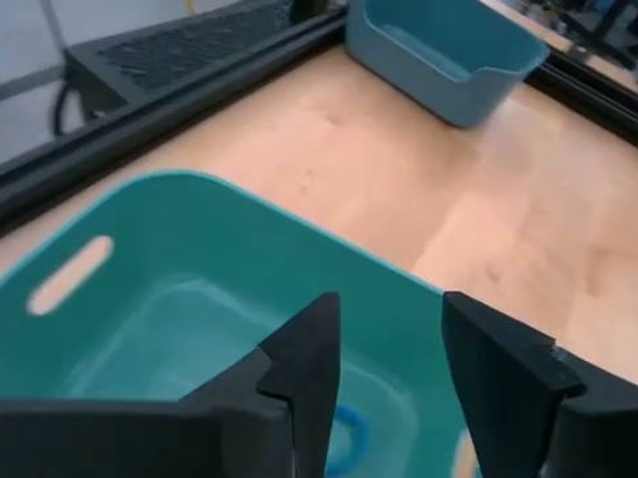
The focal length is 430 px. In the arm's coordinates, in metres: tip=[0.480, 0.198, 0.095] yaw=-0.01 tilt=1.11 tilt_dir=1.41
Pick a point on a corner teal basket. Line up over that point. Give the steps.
Corner teal basket: pixel (219, 264)
Going straight down, the gripper lands at: (311, 436)
Offset right in the picture ≈ -0.050 m
Offset up in the picture ≈ 0.061 m
Picture right, in the arm's axes = (cos(yaw), sin(yaw)) = (cos(-0.01), sin(-0.01)) = (1.000, -0.010)
Picture up, in the arm's axes = (-sin(yaw), cos(yaw)) = (0.010, 1.000)
Move = offset right × picture right + offset up × picture up = -0.050 × (1.000, -0.010) + 0.061 × (0.010, 1.000) = (-0.049, 0.061) m
New position = tip + move = (0.480, 0.198) + (-0.049, 0.061) = (0.431, 0.259) m
Length of the move = √((-0.049)² + 0.061²) = 0.078 m
Already lined up (within 0.02 m)? 0.078 ≥ 0.02, so no
